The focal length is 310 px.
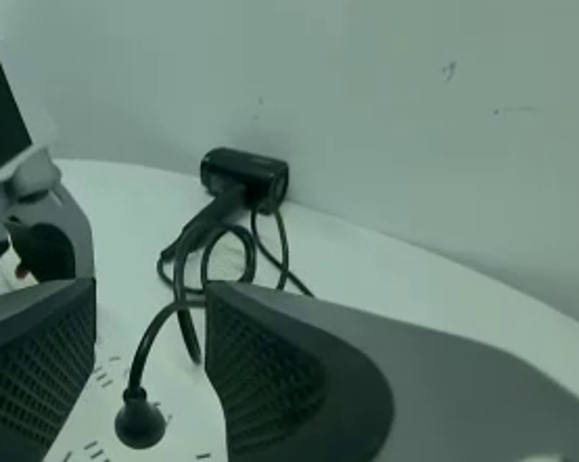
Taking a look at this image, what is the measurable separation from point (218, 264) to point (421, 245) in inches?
10.04

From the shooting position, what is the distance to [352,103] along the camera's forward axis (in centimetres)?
39.6

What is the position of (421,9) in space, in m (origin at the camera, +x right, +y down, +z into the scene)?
(0.167, -0.224, 0.313)

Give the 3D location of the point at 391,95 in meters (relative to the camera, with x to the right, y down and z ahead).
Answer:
(0.129, -0.150, 0.372)

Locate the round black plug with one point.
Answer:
(139, 423)

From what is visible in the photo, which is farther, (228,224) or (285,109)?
(285,109)

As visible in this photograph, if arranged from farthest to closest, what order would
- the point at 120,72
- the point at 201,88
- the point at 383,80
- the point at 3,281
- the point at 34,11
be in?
the point at 34,11 → the point at 120,72 → the point at 201,88 → the point at 383,80 → the point at 3,281

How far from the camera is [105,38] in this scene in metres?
0.538

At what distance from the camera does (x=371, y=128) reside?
402 mm

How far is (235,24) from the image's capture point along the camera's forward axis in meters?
0.405

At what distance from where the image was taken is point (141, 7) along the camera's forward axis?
1.504ft

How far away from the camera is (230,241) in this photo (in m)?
0.385

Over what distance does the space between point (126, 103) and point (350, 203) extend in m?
0.510

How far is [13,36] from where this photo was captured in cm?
78.7

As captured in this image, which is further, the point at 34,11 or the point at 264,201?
the point at 34,11

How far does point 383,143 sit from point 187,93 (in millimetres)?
335

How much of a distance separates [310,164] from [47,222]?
0.362 meters

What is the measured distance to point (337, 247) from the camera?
412 mm
